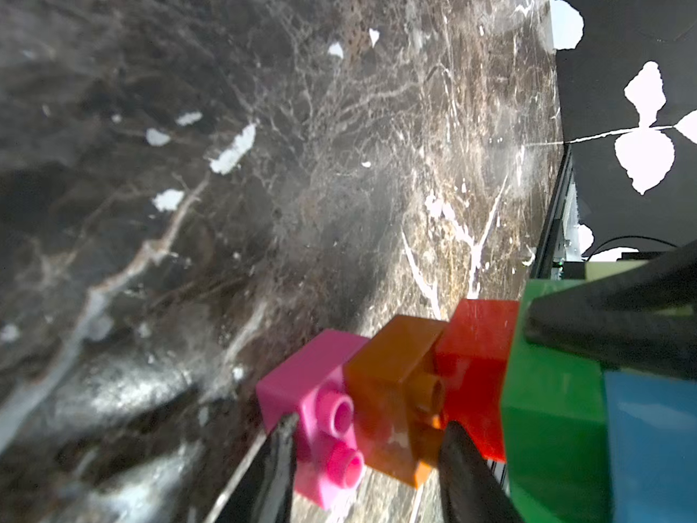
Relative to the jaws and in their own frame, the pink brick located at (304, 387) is 1.4 cm left, 1.2 cm up and 0.5 cm forward.
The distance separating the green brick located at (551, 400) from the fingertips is 4.8 cm.
